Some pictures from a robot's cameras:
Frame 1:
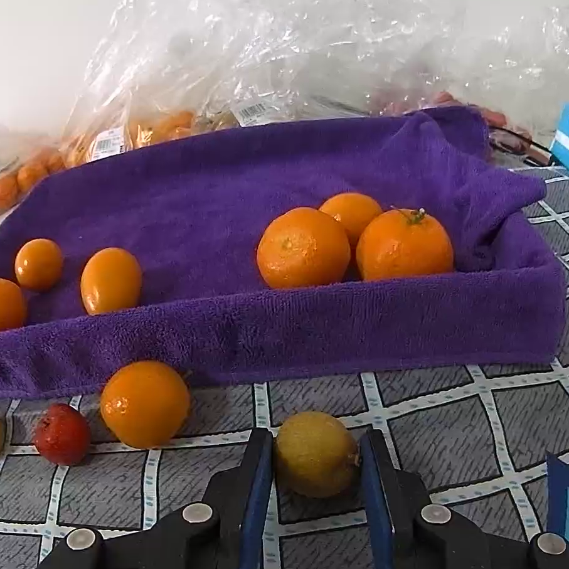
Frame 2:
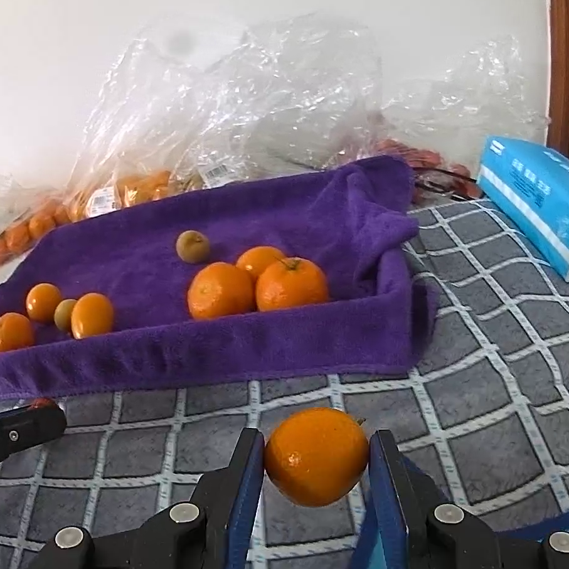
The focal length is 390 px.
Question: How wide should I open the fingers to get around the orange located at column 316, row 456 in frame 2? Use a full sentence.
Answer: The orange located at column 316, row 456 in frame 2 is roughly 3.2 centimeters across.

